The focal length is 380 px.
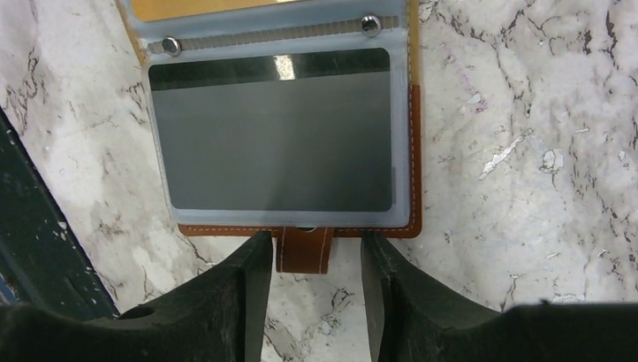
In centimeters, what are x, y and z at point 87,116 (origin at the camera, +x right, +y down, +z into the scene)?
(-9.8, -2.7, 16.6)

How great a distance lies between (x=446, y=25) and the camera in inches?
4.80

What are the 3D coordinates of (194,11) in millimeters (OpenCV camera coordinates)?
(-40, -55, 128)

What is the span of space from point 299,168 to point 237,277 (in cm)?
5.2

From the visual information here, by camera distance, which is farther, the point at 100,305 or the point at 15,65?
the point at 100,305

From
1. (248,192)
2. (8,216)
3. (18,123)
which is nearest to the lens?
(248,192)

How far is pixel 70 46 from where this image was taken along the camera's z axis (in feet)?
0.511

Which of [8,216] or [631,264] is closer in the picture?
[631,264]

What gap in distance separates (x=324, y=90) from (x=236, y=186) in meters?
0.049

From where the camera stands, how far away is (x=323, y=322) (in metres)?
0.178

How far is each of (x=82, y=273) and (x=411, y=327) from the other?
0.649 ft

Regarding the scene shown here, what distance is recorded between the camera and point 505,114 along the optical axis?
127 mm

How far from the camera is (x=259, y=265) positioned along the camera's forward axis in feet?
0.388

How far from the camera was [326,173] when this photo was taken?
135 mm

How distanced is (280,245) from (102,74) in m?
0.099

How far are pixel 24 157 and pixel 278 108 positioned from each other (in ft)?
0.442

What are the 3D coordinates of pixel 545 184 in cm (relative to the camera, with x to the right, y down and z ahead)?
(8.1, 0.1, 13.2)

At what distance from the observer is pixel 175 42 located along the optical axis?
0.133 meters

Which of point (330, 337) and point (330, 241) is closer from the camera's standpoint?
point (330, 241)

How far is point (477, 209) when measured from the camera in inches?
5.57

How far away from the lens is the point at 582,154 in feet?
0.413

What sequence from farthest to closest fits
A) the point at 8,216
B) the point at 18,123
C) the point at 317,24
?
the point at 8,216, the point at 18,123, the point at 317,24
